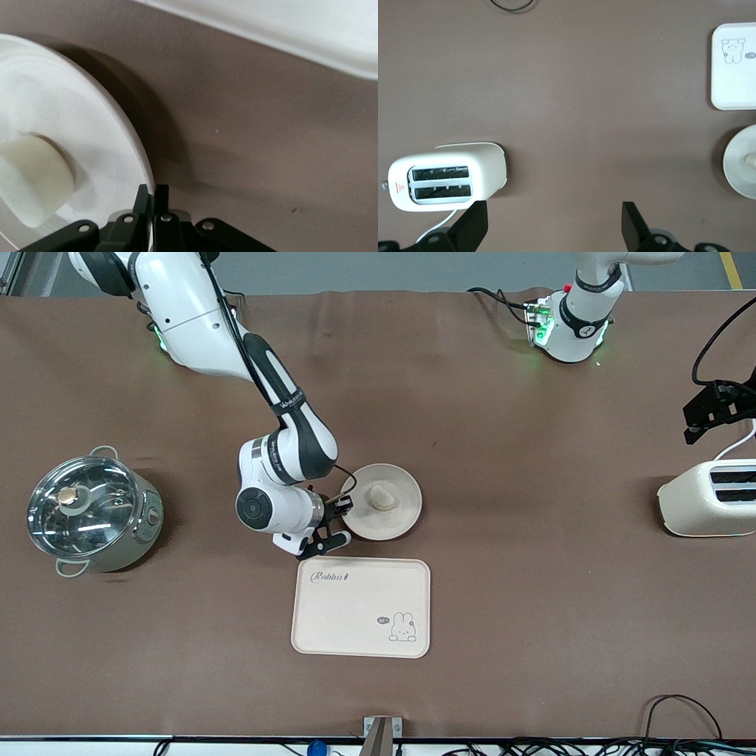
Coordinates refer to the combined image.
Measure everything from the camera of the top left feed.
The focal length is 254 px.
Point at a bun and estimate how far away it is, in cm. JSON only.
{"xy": [25, 180], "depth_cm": 16.6}
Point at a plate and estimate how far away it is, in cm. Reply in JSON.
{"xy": [58, 93], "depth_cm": 16.8}
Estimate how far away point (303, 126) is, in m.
0.130
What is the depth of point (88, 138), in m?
0.173
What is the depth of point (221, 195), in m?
0.162
